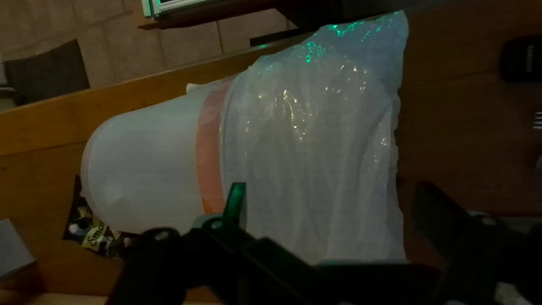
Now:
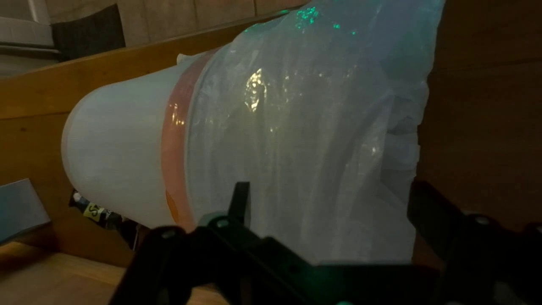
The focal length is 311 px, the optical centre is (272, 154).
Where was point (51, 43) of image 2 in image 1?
[4, 81]
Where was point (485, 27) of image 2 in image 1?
[434, 50]
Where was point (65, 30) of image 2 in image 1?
[19, 67]
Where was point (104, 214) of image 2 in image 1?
[104, 243]
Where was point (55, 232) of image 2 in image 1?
[41, 272]
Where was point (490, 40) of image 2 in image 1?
[439, 59]
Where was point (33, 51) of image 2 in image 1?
out of view
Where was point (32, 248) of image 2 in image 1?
[14, 293]
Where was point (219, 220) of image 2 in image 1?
on the gripper
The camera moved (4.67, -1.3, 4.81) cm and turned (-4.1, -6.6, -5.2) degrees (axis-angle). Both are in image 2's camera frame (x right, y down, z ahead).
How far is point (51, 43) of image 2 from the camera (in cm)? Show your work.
In image 1: (4, 81)
Lens distortion: small
Without the rotation = (4, 81) rotated by (4.1, 6.6, 5.2) degrees = (64, 43)
Parallax in x = 64 - 51 = 13 px
Pixels from centre = 64 - 272 = -208 px
Depth = (focal length * move right - pixels from centre * move ahead) / parallax = (311 * 4.67 - (-208) * 4.81) / 13 = (1452.37 - (-1000.48)) / 13 = 2452.85 / 13 = 188.7 cm
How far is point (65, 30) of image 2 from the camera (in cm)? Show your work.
In image 1: (19, 67)
Lens distortion: small
Without the rotation = (19, 67) rotated by (4.1, 6.6, 5.2) degrees = (78, 31)
Parallax in x = 78 - 65 = 13 px
Pixels from centre = 78 - 272 = -194 px
Depth = (focal length * move right - pixels from centre * move ahead) / parallax = (311 * 4.67 - (-194) * 4.81) / 13 = (1452.37 - (-933.14)) / 13 = 2385.51 / 13 = 183.5 cm
